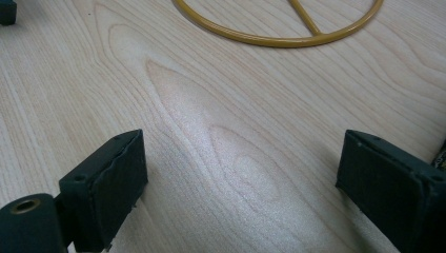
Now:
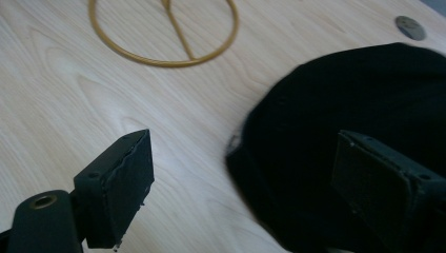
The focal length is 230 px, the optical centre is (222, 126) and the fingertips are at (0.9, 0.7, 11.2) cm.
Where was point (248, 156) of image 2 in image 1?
out of view
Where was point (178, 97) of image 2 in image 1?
[301, 94]
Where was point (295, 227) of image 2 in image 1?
out of view
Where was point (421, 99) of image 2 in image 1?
out of view
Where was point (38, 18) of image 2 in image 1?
out of view
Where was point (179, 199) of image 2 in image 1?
out of view
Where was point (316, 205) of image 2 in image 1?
out of view
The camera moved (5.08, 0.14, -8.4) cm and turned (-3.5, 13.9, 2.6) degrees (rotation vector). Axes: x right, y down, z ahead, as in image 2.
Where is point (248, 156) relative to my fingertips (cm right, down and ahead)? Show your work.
Same point in image 1: out of view, so can't triangulate
Estimated depth ≈ 17.8 cm
Right of the camera = (x − centre x) × depth / focal length = (248 − 222) × 17.8 / 230 = 2.0 cm
Down from the camera = (y − centre y) × depth / focal length = (156 − 126) × 17.8 / 230 = 2.3 cm
From the fingertips = (right, down, depth) − fingertips = (2.0, 2.3, 17.8) − (0.9, 0.7, 11.2) = (1.1, 1.6, 6.6) cm
Between the fingers? no
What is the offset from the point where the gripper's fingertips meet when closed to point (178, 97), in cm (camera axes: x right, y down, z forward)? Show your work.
Same point in image 1: (301, 94)
Lens distortion: small
Without the rotation = (301, 94) rotated by (3.5, -13.9, -2.6) degrees = (241, 79)
Disparity in x = 241 − 178 = 63 px
Pixels from centre = 241 − 222 = 19 px
Depth = (focal length × move right − pixels from centre × move ahead) / disparity = (230 × 5.08 − 19 × (-8.4)) / 63 = (1168.4 − (-159.6)) / 63 = 1328 / 63 = 21.1 cm
Right of the camera = (x − centre x) × depth / focal length = (178 − 222) × 21.1 / 230 = -4.0 cm
Down from the camera = (y − centre y) × depth / focal length = (97 − 126) × 21.1 / 230 = -2.7 cm
From the fingertips = (right, down, depth) − fingertips = (-4.0, -2.7, 21.1) − (0.9, 0.7, 11.2) = (-4.9, -3.4, 9.9) cm
Between the fingers? no
